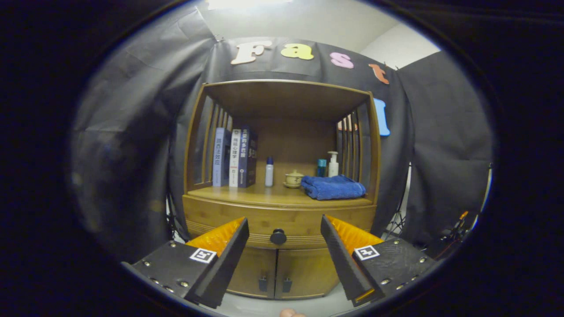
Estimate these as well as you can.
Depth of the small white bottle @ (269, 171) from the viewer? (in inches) 23.8 inches
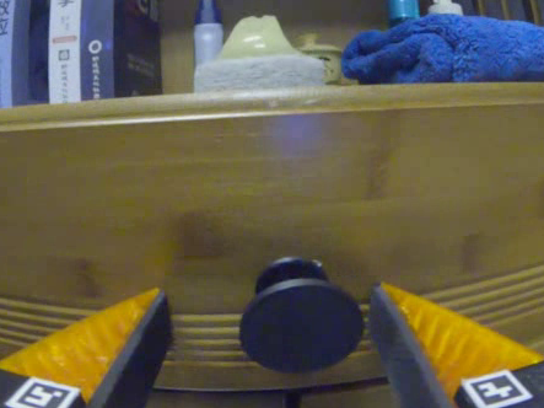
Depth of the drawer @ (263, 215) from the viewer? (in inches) 5.8 inches
